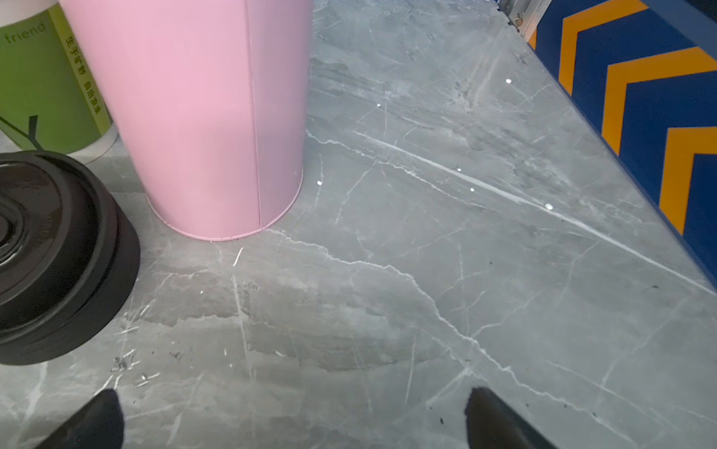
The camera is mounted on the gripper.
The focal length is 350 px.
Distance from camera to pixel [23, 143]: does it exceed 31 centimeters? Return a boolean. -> false
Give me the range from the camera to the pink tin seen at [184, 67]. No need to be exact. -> 11 centimeters
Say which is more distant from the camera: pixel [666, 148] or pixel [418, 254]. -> pixel [666, 148]
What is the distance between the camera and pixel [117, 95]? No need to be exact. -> 13 centimeters
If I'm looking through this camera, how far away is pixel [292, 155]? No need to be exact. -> 19 centimeters
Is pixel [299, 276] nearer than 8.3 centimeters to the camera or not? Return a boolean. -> false
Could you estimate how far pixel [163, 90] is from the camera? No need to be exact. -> 12 centimeters
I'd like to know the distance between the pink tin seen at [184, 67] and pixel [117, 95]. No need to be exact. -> 4 centimeters
